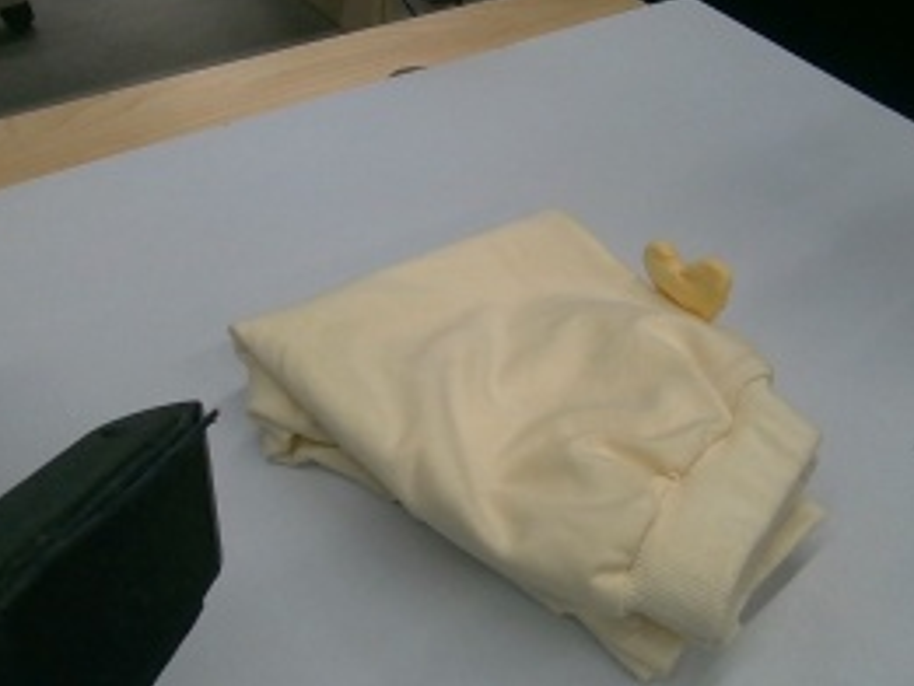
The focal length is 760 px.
1. I'm wondering whether the cloth at (495,379) is less wide than 30 cm. Return a boolean.
true
2. how far away is the cloth at (495,379) from the camera in this shot
Give it in cm.
About 28 cm.
